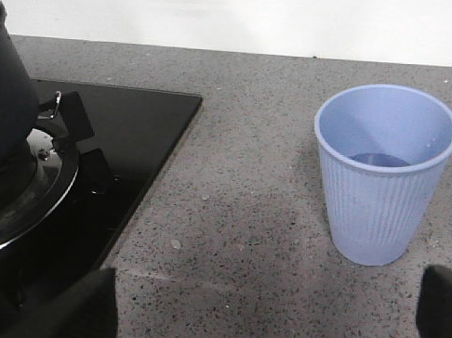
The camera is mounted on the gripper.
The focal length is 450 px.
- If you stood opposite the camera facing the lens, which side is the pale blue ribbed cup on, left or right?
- Left
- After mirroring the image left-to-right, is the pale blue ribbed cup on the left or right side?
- Left
